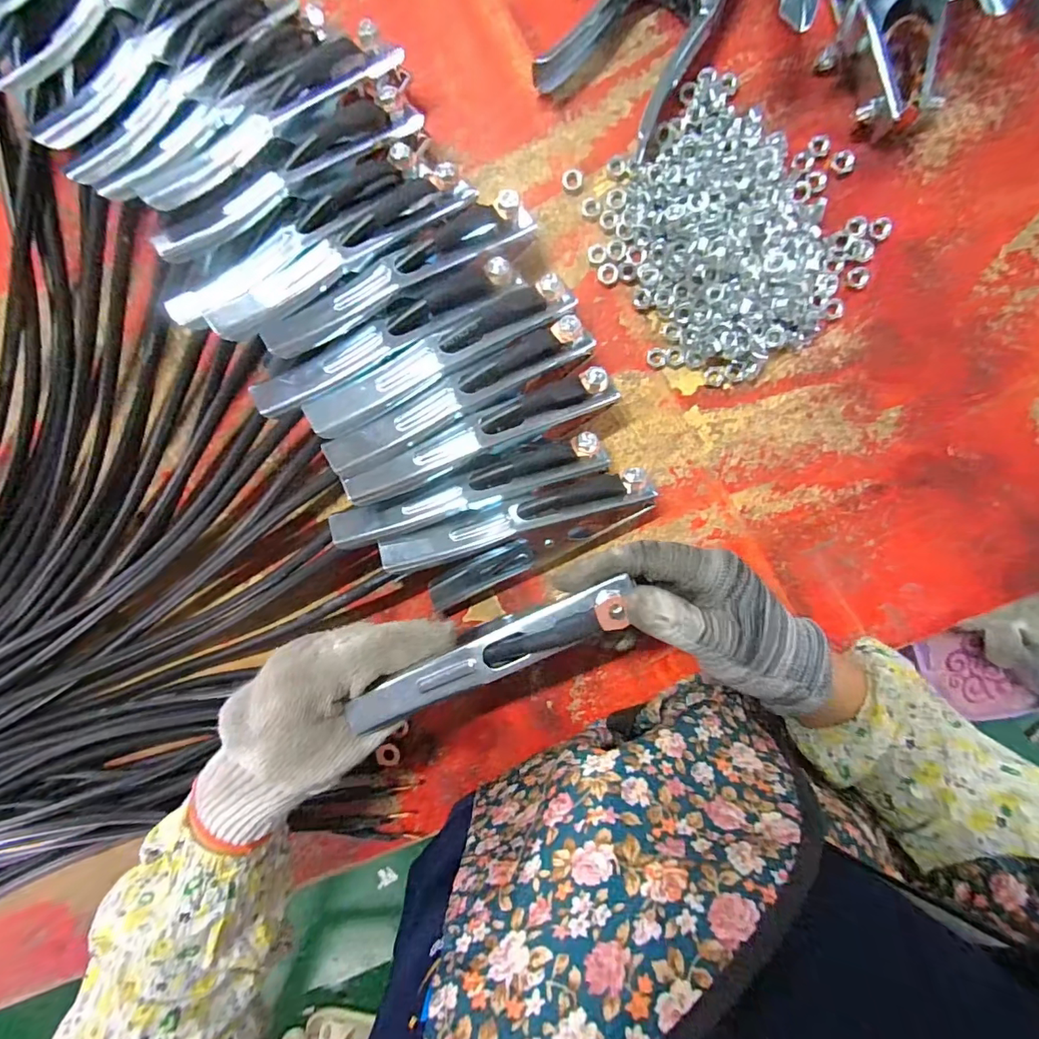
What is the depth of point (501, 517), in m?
0.29
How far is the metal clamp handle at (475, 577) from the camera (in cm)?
35.2
